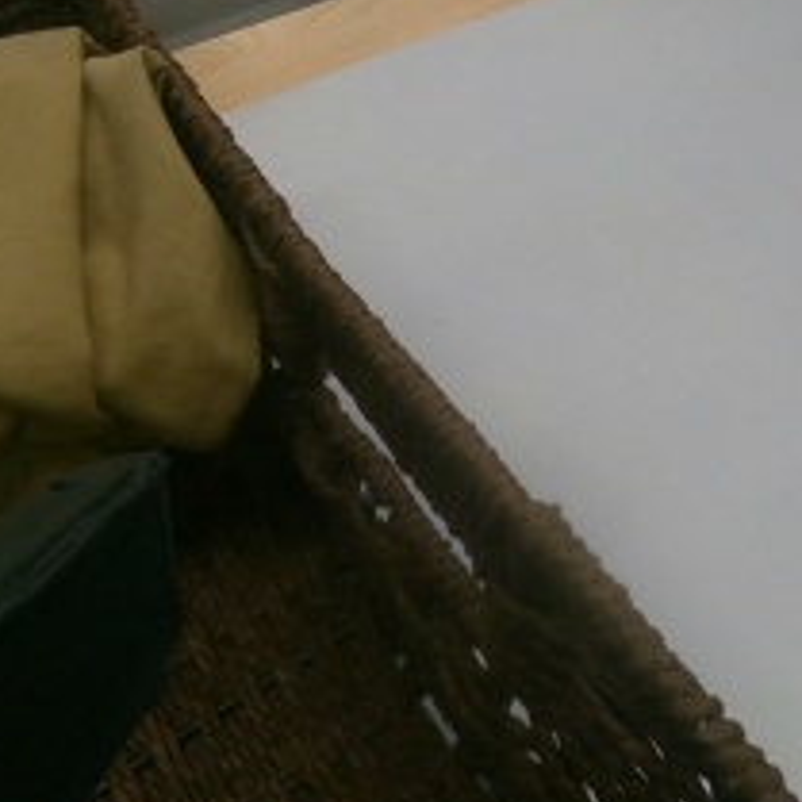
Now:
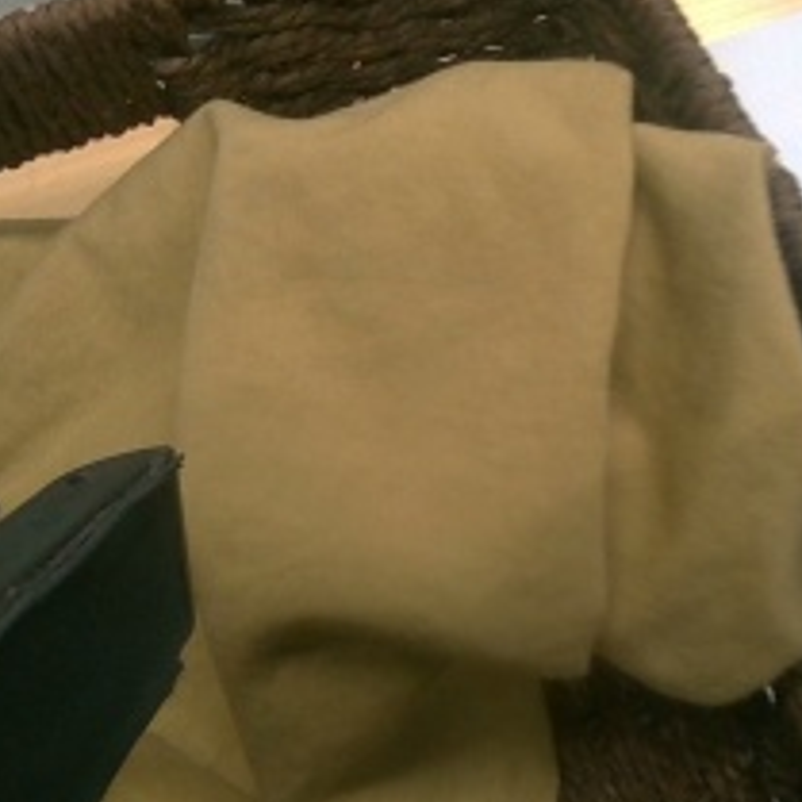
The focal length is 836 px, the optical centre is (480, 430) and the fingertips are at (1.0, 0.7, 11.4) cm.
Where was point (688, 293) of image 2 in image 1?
[116, 145]
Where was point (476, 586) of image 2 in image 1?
out of view
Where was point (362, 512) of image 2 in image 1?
out of view
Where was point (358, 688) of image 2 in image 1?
out of view
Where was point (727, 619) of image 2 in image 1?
[186, 357]
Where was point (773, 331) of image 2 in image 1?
[159, 151]
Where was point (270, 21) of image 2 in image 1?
out of view
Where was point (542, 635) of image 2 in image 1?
[43, 374]
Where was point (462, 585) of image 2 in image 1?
out of view
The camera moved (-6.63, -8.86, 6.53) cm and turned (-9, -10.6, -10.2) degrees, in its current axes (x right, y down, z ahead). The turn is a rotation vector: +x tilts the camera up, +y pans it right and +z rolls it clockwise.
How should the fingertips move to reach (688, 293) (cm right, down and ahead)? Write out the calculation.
Match in image 1: (116, 145)
Lens distortion: small
Without the rotation = (116, 145) rotated by (9, 10.6, 10.2) degrees = (336, -38)
Shift in x = 336 - 688 = -352 px
Pixels from centre = 336 - 480 = -144 px
Depth = (focal length · move right - pixels from centre · move ahead) / shift = (836 · (-6.63) - (-144) · 6.53) / (-352) = (-5542.68 - (-940.32)) / (-352) = -4602.36 / (-352) = 13.1 cm
Right of the camera = (x - centre x) · depth / focal length = (688 - 480) · 13.1 / 836 = 3.3 cm
Down from the camera = (y - centre y) · depth / focal length = (293 - 430) · 13.1 / 836 = -2.1 cm
From the fingertips = (right, down, depth) - fingertips = (3.3, -2.1, 13.1) - (1.0, 0.7, 11.4) = (2.3, -2.8, 1.7) cm
Between the fingers? no
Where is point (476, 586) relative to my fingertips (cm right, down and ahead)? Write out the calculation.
Match in image 1: out of view, so can't triangulate
Estimated depth ≈ 12.6 cm
Right of the camera = (x - centre x) · depth / focal length = (476 - 480) · 12.6 / 836 = -0.1 cm
Down from the camera = (y - centre y) · depth / focal length = (586 - 430) · 12.6 / 836 = 2.4 cm
From the fingertips = (right, down, depth) - fingertips = (-0.1, 2.4, 12.6) - (1.0, 0.7, 11.4) = (-1.1, 1.7, 1.2) cm
Between the fingers? no
